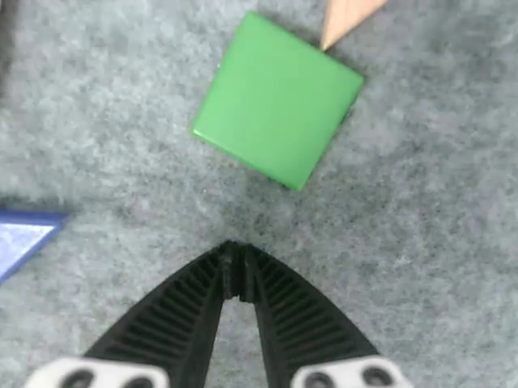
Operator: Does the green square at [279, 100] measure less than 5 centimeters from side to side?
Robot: Yes
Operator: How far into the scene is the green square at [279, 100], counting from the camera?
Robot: 9.6 centimeters from the camera.
